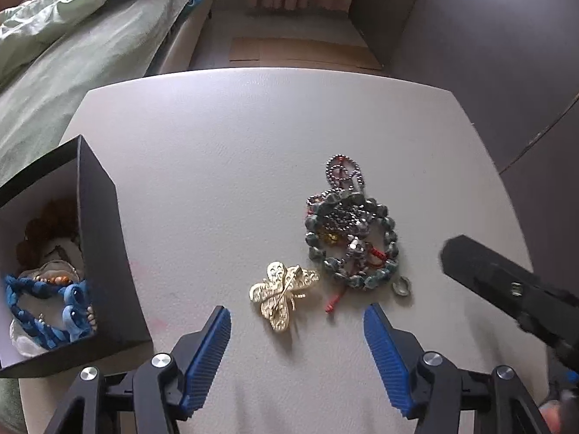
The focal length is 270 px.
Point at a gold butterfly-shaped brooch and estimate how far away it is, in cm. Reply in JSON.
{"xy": [283, 295], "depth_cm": 14.8}
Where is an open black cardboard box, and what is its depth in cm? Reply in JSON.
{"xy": [99, 245], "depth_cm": 10.6}
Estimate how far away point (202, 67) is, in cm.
88.1
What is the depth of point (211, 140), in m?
0.187
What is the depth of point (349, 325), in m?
0.149
